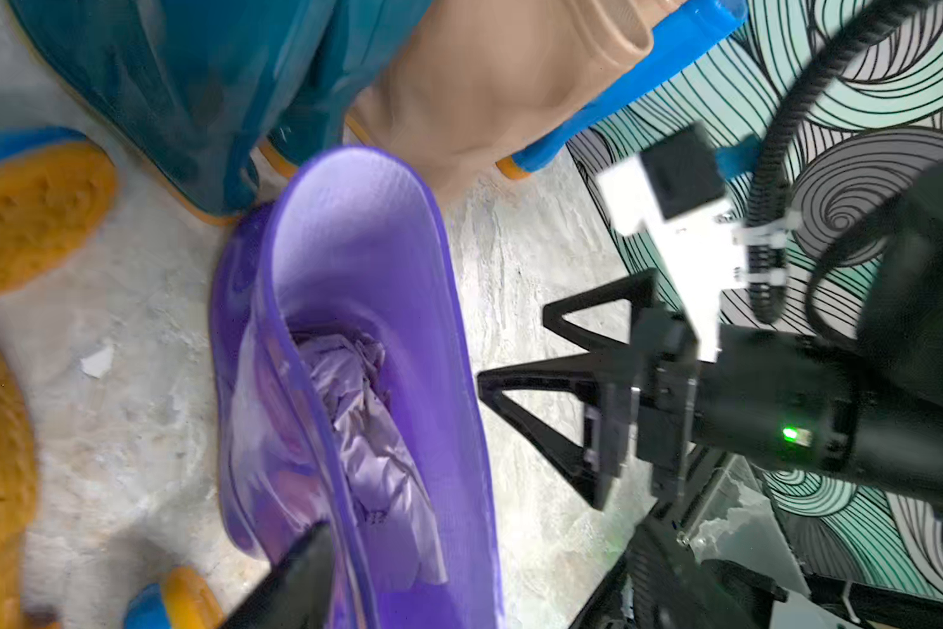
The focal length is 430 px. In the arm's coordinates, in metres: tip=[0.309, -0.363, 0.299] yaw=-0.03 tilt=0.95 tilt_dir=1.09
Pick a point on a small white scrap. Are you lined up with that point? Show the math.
Small white scrap: at (97, 361)
Where the gripper would land if it went straight down: (288, 482)
Offset right in the picture ~ -0.129 m
Offset up in the picture ~ 0.073 m
Picture right, in the arm's axes = (cos(yaw), sin(yaw)) = (cos(-0.03), sin(-0.03)) = (1.000, -0.030)
Picture up, in the arm's axes = (-sin(yaw), cos(yaw)) = (0.030, 1.000)
Move = offset right * picture right + offset up * picture up = -0.129 * (1.000, -0.030) + 0.073 * (0.030, 1.000) = (-0.127, 0.077) m
Goal = tip + move = (0.309, -0.363) + (-0.127, 0.077) = (0.182, -0.286) m
Distance to move = sqrt((-0.127)**2 + 0.077**2) = 0.149 m
Lined up (within 0.02 m)? 0.149 >= 0.02, so no
